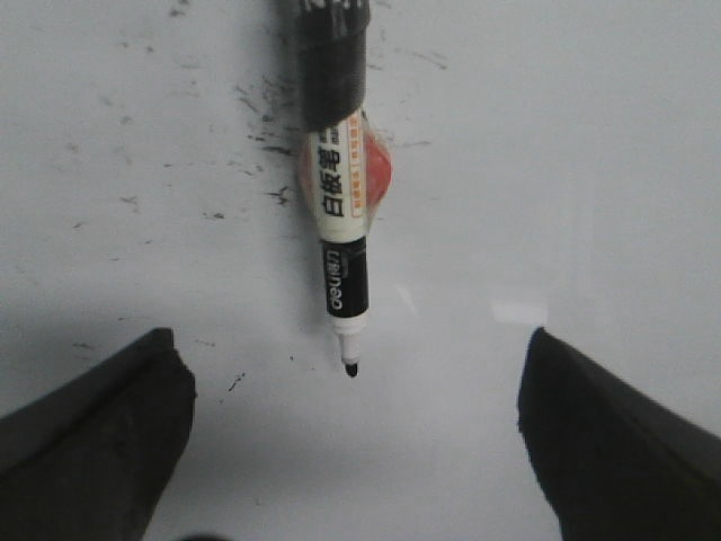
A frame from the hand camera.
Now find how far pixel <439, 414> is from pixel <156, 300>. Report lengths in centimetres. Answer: Around 12.9 centimetres
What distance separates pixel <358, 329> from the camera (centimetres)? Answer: Around 18.6 centimetres
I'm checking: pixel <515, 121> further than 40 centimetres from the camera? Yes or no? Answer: No
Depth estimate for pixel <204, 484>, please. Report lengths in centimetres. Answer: Around 26.7 centimetres
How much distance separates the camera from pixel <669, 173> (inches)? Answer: Around 7.5 inches
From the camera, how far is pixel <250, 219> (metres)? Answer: Around 0.194 metres
